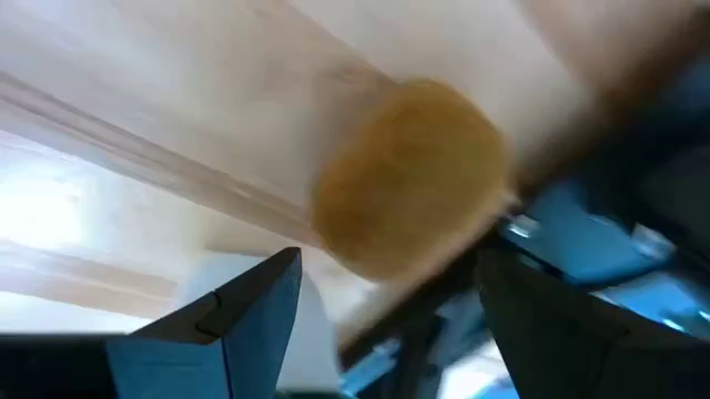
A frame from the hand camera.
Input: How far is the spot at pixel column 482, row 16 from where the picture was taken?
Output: The depth is 0.120 m.
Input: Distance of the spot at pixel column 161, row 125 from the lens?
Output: Maybe 0.126 m.
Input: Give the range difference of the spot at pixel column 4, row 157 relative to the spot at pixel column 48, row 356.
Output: By about 0.090 m.
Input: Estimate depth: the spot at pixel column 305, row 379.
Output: The spot at pixel column 305, row 379 sits about 0.126 m away.
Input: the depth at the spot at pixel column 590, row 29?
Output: The camera is 0.129 m from the spot at pixel column 590, row 29.
